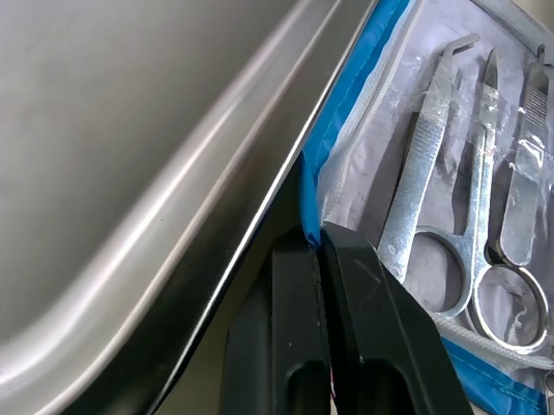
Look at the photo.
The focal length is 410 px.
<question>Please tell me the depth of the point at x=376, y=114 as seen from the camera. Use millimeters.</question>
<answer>124</answer>
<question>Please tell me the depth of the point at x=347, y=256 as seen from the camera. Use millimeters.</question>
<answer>73</answer>
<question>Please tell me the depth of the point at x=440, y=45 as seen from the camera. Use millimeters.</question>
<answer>150</answer>
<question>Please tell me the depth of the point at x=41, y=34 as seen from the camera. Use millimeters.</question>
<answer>124</answer>
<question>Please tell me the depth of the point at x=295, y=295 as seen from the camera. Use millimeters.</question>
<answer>66</answer>
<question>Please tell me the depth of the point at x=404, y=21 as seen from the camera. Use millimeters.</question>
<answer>147</answer>
